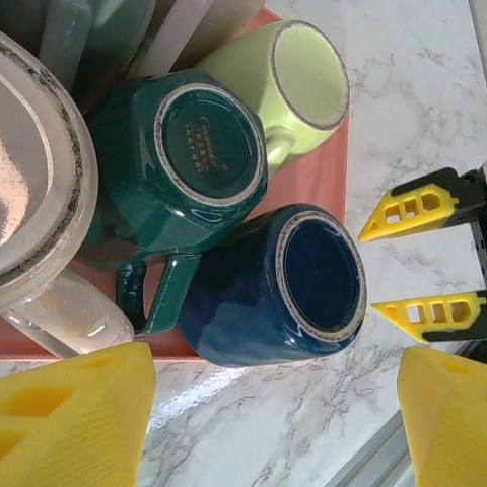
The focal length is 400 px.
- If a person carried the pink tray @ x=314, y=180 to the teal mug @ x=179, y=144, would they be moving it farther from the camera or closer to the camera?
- closer
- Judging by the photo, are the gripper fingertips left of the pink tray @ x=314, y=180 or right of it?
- left
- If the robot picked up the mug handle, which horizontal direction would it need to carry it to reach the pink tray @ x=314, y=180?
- right
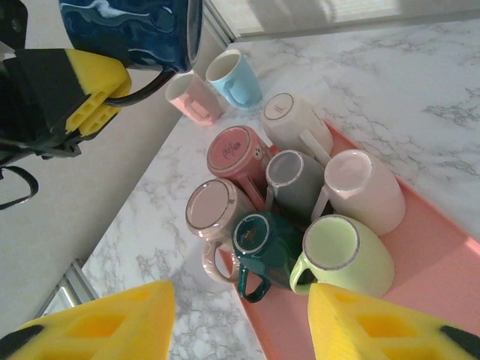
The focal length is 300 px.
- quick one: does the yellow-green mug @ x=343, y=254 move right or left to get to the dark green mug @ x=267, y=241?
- left
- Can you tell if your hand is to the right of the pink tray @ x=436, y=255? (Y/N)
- N
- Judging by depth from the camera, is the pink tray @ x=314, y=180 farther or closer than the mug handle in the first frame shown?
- farther
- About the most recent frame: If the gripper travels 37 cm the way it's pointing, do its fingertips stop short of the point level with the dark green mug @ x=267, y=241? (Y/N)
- N
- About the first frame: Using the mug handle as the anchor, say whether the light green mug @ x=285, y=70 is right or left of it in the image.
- right
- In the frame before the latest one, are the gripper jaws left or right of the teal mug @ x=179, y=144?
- right
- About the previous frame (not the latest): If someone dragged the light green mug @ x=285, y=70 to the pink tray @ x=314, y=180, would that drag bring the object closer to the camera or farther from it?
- farther
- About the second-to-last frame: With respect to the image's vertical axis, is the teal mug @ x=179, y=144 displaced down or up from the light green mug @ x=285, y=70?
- down
